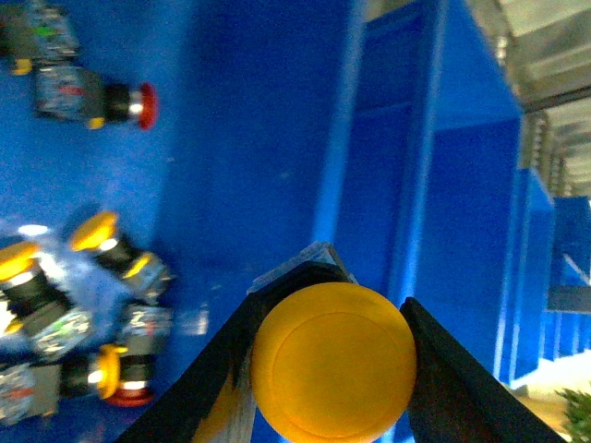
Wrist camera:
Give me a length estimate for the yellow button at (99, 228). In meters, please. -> 0.039
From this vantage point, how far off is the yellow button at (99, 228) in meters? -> 0.269
